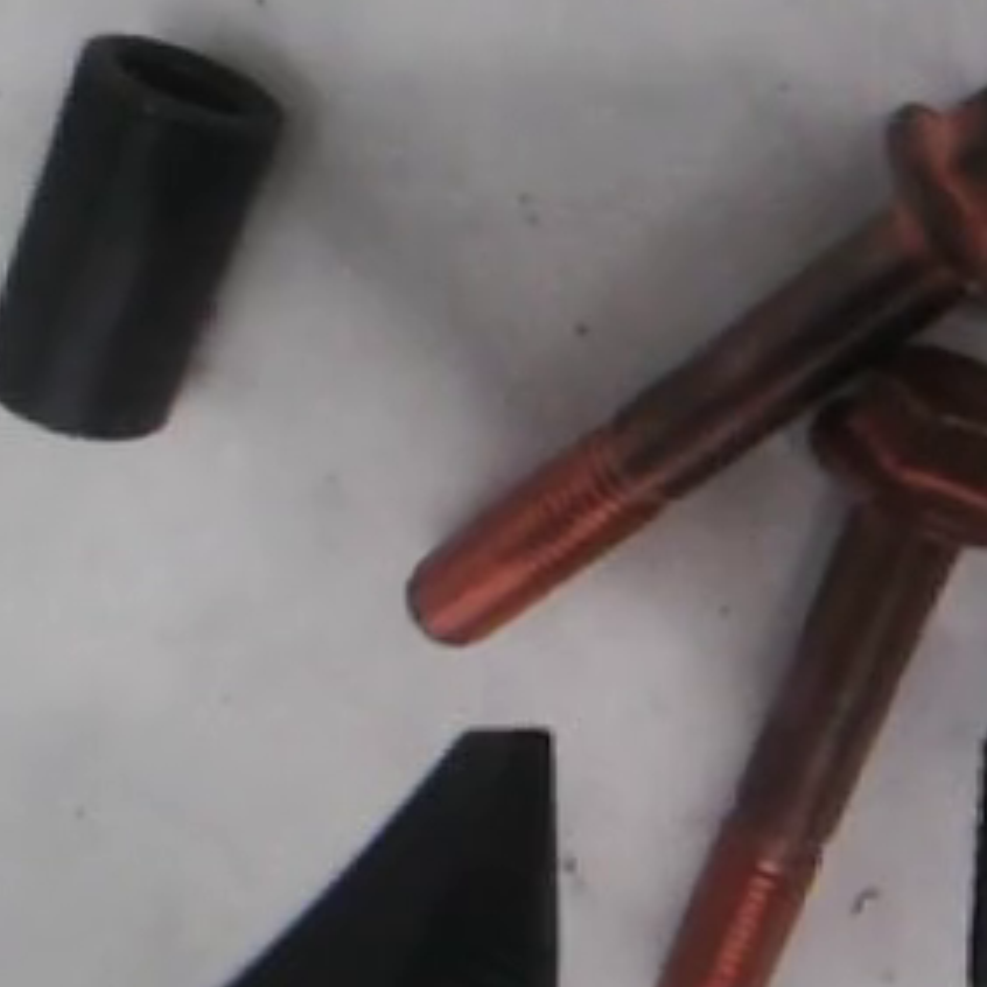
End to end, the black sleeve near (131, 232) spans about thirty-six millimetres.
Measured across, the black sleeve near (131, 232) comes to seventeen millimetres.
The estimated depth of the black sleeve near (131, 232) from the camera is one hundred fifty millimetres.
